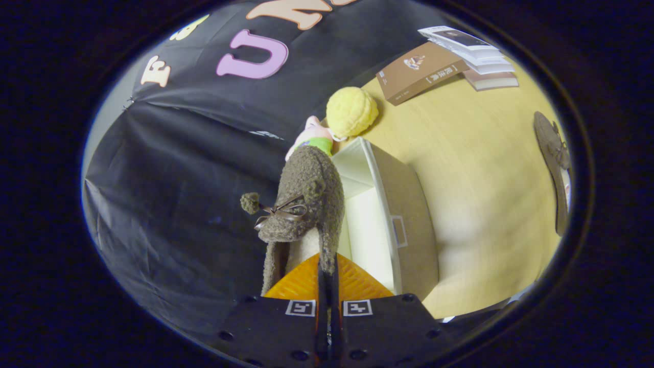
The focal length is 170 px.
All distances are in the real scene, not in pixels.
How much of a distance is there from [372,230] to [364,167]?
6.44 inches

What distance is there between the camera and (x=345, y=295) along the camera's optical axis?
0.262 feet

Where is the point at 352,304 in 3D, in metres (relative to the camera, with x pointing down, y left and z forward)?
(0.065, -0.010, 0.064)

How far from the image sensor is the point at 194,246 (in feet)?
1.52

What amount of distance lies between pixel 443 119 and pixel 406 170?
0.601 ft

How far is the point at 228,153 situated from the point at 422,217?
0.88 meters

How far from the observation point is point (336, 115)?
16.04 inches

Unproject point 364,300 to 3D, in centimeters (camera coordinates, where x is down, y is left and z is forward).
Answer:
(6.4, -1.7, 6.6)

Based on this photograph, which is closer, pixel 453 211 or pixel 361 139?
pixel 361 139

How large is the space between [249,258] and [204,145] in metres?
0.67

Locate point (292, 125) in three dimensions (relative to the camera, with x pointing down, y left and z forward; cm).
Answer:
(-43.8, 22.8, 89.6)

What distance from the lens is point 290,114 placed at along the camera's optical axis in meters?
0.82

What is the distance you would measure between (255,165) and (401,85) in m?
0.78

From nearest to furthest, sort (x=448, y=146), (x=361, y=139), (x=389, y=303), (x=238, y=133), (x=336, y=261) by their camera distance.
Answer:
(x=389, y=303) < (x=336, y=261) < (x=361, y=139) < (x=448, y=146) < (x=238, y=133)

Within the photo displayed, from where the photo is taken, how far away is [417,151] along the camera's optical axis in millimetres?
323

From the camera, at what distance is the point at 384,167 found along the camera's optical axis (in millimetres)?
204

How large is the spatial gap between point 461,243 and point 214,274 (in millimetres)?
784

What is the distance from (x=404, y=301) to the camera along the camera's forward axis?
0.200 ft

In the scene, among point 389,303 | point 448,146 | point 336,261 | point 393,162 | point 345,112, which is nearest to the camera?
point 389,303

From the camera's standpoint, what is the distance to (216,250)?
52.4 centimetres

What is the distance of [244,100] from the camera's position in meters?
0.68

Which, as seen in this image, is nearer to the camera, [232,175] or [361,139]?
[361,139]

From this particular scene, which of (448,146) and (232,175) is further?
(232,175)
